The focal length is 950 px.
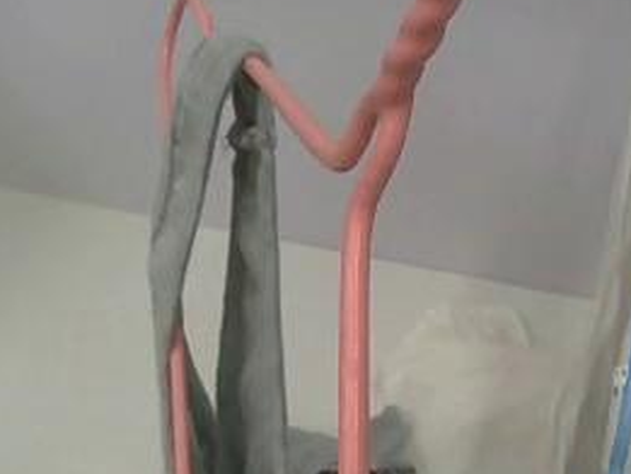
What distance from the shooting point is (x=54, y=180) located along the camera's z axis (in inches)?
34.44

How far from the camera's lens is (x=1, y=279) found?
2.643 ft

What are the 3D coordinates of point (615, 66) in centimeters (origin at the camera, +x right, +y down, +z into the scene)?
(19.8, -11.2, 63.1)

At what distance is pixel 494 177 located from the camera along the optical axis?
2.352ft

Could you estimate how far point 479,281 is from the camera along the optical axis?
0.78 meters

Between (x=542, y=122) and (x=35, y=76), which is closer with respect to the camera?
(x=542, y=122)

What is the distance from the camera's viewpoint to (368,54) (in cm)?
68.8

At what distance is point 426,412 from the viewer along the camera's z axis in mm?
615

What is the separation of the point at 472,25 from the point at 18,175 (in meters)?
0.45

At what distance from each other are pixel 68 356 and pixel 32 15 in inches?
10.42

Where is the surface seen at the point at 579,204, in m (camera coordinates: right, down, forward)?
(0.197, -0.024, 0.704)

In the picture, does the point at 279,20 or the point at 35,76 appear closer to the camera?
the point at 279,20

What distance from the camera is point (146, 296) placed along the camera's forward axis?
2.561 feet

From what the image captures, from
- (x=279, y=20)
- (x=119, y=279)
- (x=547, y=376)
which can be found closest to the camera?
(x=547, y=376)

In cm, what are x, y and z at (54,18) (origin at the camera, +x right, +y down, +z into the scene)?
(-19.8, -16.5, 76.4)

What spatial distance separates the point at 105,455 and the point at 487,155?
0.35 metres

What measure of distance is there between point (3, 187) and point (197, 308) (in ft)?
0.85

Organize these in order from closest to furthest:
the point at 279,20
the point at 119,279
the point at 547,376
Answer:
the point at 547,376
the point at 279,20
the point at 119,279

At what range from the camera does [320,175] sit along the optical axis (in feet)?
2.52

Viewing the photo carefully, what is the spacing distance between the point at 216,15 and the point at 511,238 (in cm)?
27.7

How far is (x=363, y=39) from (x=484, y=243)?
18.8 cm

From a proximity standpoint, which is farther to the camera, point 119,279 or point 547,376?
point 119,279

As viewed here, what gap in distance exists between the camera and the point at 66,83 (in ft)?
2.62
